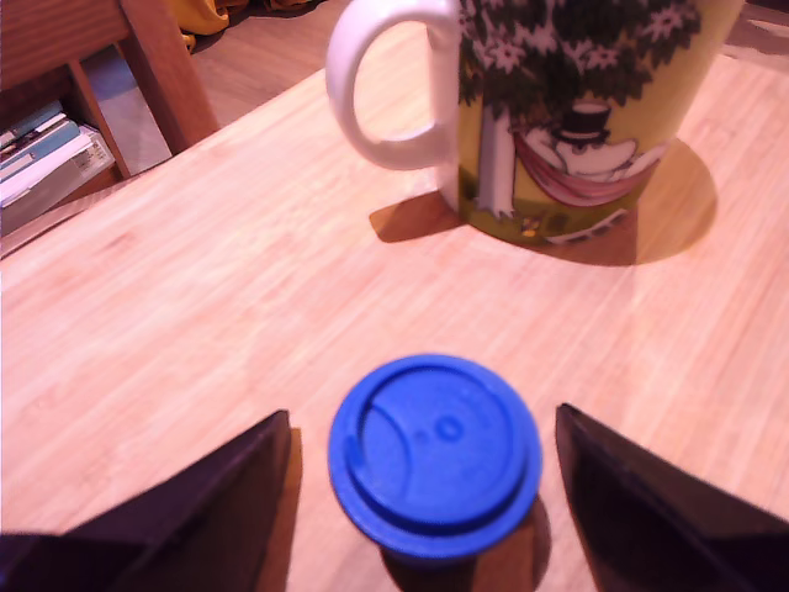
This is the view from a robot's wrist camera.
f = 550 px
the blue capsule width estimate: 3.6 centimeters
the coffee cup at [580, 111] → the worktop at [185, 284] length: 11.8 centimeters
